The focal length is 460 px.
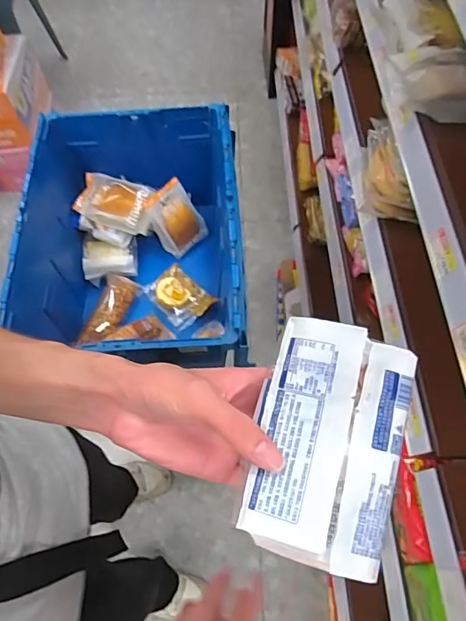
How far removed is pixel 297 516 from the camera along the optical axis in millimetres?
253

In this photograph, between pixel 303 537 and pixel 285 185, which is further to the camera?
pixel 285 185

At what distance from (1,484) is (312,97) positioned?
1.38 meters

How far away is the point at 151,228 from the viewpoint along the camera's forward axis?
3.647 feet

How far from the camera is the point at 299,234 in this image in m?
1.56

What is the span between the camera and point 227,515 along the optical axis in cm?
124.4

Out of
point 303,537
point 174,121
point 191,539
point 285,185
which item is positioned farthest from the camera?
point 285,185

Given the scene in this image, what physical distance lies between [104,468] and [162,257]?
1.769 feet

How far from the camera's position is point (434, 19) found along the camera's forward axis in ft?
2.17

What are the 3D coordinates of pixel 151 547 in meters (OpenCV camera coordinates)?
(-0.215, 0.629, 1.218)

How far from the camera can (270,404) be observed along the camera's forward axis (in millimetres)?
281

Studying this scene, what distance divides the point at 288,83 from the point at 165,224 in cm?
99.8

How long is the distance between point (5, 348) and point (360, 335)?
260mm

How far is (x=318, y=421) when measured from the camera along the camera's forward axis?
27.3 cm

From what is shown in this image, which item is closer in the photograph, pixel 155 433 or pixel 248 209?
pixel 155 433

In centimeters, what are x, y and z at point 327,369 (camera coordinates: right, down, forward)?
(5.7, 3.6, 28.0)

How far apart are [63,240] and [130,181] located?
0.21 m

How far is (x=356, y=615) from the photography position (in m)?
1.05

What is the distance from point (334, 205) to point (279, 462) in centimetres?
103.2

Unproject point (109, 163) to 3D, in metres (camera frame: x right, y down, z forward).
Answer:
(-0.282, -0.338, 1.057)

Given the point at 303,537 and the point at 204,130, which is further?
the point at 204,130

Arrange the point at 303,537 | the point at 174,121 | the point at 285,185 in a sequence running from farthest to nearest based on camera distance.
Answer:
the point at 285,185, the point at 174,121, the point at 303,537

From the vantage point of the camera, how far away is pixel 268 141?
6.127 feet
